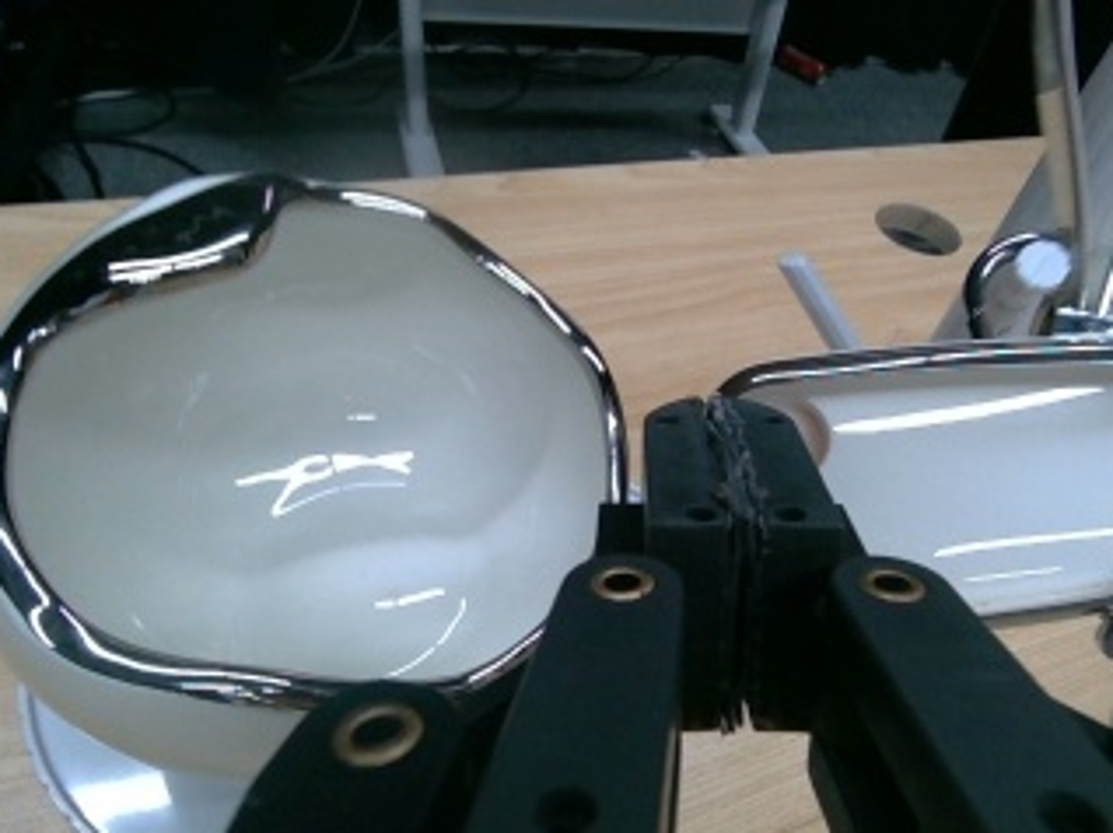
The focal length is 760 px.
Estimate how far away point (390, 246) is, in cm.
19.0
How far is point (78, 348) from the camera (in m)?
0.135
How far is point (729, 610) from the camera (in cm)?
8.0
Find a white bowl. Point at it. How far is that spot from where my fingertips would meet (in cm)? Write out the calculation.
Where the fingertips would meet: pixel (702, 471), depth ≈ 11.4 cm
White bowl: pixel (295, 449), depth ≈ 21.1 cm
Ahead = object depth − fingertip depth = 21.1 − 11.4 = 9.7 cm
Right of the fingertips ≈ -10.5 cm
Down from the fingertips ≈ 0.1 cm
Total distance = √(ahead² + right² + down²) = √(9.7² + (-10.5)² + 0.1²) = 14.3 cm
